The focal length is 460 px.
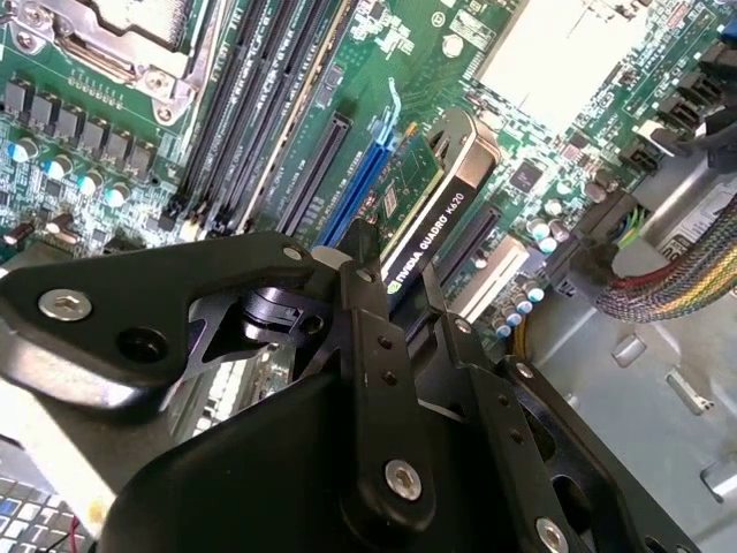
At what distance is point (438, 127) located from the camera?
14.3cm

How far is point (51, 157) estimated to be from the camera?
0.664 ft

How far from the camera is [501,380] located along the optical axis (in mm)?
101

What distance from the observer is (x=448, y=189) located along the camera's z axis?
0.401ft

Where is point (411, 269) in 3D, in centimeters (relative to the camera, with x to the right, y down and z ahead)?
(1.3, -0.2, 13.2)

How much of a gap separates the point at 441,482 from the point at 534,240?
0.567 feet

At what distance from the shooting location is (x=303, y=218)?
21.9 cm

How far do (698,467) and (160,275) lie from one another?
172mm

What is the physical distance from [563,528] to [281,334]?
70 mm

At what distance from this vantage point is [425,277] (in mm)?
136

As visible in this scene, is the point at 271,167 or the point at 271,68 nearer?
the point at 271,68

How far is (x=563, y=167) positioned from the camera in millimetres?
208

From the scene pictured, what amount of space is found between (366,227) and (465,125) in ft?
0.140

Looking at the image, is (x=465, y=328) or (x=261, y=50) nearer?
(x=465, y=328)

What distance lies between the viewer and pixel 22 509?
0.291 metres

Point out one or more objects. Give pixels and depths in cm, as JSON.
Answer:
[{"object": "card", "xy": [443, 220], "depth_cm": 12.6}]

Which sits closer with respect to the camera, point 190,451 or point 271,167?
point 190,451

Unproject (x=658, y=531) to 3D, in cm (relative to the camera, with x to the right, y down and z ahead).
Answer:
(5.2, 4.5, 8.0)
